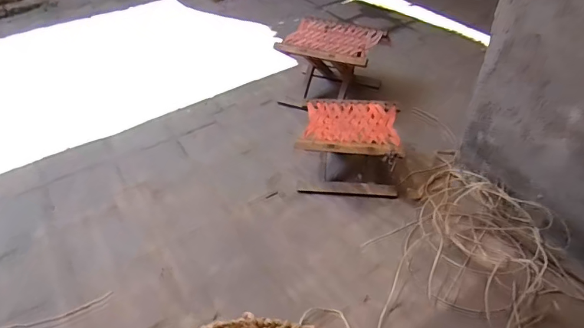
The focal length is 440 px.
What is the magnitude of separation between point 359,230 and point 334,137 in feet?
0.852

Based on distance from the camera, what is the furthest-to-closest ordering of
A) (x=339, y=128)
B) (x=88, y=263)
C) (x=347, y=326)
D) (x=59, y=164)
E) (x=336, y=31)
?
(x=336, y=31) → (x=59, y=164) → (x=339, y=128) → (x=88, y=263) → (x=347, y=326)

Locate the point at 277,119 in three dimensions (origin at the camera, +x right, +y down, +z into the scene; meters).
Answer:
(-0.053, -0.165, 1.614)

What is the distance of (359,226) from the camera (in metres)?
1.185

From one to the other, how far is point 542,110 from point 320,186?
0.603 metres

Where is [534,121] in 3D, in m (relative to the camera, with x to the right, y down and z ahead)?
(0.575, -0.101, 1.032)

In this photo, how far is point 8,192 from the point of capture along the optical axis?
127.8 cm

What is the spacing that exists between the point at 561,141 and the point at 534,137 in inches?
2.67

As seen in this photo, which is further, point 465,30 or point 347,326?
point 465,30

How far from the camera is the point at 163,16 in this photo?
2418 millimetres

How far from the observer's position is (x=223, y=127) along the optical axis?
5.157 ft

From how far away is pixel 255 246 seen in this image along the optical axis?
1.124 m

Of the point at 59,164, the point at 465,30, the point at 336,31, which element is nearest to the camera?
the point at 59,164

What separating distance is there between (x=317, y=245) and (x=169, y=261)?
377mm

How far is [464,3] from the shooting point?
226.2cm

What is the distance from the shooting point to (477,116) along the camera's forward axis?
46.05 inches

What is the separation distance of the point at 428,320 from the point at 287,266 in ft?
1.145

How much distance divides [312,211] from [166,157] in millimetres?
524

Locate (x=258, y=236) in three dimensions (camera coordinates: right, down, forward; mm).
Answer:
(-88, 192, 1147)

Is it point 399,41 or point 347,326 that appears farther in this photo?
point 399,41

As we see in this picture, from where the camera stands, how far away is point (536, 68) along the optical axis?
96.4 cm

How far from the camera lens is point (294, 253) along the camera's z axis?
1.117 m

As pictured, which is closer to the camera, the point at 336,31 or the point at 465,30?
the point at 336,31
